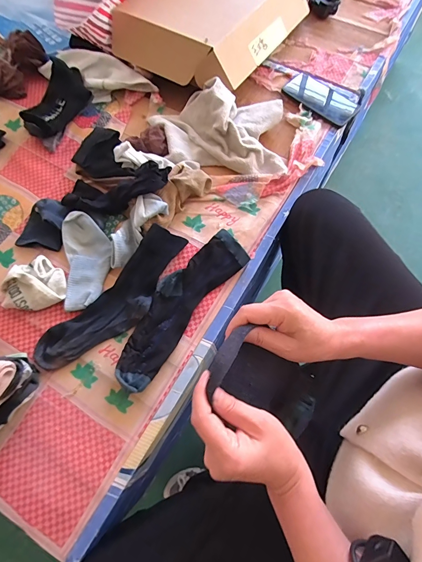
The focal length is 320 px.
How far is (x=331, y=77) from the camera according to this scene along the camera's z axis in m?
0.748

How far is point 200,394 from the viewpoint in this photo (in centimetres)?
28.3

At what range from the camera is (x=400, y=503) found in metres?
0.297

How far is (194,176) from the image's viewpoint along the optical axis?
0.578 m

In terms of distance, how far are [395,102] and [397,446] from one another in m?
1.581

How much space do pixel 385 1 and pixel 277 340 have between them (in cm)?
102.2

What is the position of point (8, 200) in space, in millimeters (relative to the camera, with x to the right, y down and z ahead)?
(-396, -157, 628)

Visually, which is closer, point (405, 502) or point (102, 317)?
point (405, 502)

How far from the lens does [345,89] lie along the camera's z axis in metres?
0.730

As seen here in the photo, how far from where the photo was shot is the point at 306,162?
0.642m

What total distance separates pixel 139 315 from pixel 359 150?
47.47 inches

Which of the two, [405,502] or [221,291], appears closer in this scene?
[405,502]

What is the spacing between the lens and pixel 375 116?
1371mm

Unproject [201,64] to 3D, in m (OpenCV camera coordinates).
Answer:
(-0.019, -0.432, 0.639)

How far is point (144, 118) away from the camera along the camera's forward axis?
2.297 feet

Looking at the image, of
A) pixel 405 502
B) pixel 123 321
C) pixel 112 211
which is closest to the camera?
pixel 405 502

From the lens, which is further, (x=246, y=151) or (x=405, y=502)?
(x=246, y=151)

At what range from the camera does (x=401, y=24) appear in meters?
0.786

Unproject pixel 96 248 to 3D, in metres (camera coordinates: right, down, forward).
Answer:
(-0.208, -0.059, 0.581)

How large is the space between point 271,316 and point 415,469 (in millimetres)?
202

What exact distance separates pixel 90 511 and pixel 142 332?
250 millimetres

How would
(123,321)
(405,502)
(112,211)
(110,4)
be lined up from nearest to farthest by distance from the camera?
(405,502) → (123,321) → (112,211) → (110,4)

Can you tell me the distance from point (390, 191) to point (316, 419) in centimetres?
108.9
